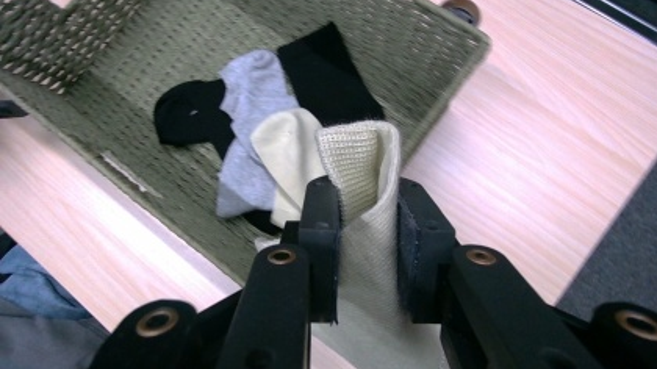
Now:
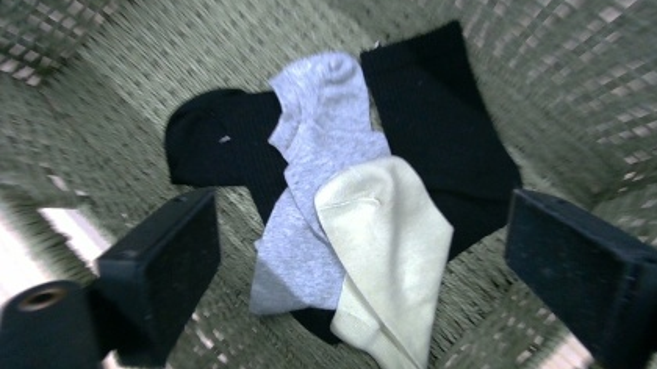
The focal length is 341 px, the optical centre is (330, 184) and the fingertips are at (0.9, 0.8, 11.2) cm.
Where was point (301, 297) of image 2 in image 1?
[249, 202]
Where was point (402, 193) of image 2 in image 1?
[305, 127]
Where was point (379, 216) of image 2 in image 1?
[290, 141]
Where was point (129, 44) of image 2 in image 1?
[124, 61]
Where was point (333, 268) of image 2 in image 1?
[268, 181]
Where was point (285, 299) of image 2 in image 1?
[239, 204]
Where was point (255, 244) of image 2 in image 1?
[218, 175]
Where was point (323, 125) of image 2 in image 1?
[254, 95]
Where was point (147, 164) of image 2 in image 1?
[143, 137]
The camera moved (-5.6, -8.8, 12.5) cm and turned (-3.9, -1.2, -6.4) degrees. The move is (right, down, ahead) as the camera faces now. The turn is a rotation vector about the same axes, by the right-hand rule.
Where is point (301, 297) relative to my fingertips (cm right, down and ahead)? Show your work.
In image 1: (249, 202)
Lens distortion: small
With the camera's turn undone = (249, 202) rotated by (3.9, 1.2, 6.4) degrees = (256, 170)
Parallax in y = 170 - 297 = -127 px
Pixels from centre = 170 - 184 = -14 px
Depth = (focal length * move down - pixels from centre * move ahead) / parallax = (341 * (-8.8) - (-14) * 12.5) / (-127) = (-3000.8 - (-175)) / (-127) = -2825.8 / (-127) = 22.3 cm
Right of the camera = (x - centre x) * depth / focal length = (301 - 330) * 22.3 / 341 = -1.9 cm
Down from the camera = (y - centre y) * depth / focal length = (297 - 184) * 22.3 / 341 = 7.4 cm
From the fingertips = (right, down, depth) - fingertips = (-1.9, 7.4, 22.3) - (0.9, 0.8, 11.2) = (-2.8, 6.6, 11.1) cm
If I closed now, would that point be between the fingertips? no
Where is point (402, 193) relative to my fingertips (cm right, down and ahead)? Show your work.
In image 1: (305, 127)
Lens distortion: small
With the camera's turn undone = (305, 127) rotated by (3.9, 1.2, 6.4) degrees = (320, 101)
Parallax in y = 101 - 193 = -92 px
Pixels from centre = 101 - 184 = -83 px
Depth = (focal length * move down - pixels from centre * move ahead) / parallax = (341 * (-8.8) - (-83) * 12.5) / (-92) = (-3000.8 - (-1037.5)) / (-92) = -1963.3 / (-92) = 21.3 cm
Right of the camera = (x - centre x) * depth / focal length = (402 - 330) * 21.3 / 341 = 4.5 cm
Down from the camera = (y - centre y) * depth / focal length = (193 - 184) * 21.3 / 341 = 0.6 cm
From the fingertips = (right, down, depth) - fingertips = (4.5, 0.6, 21.3) - (0.9, 0.8, 11.2) = (3.6, -0.2, 10.1) cm
If I closed now, would that point be between the fingertips? no
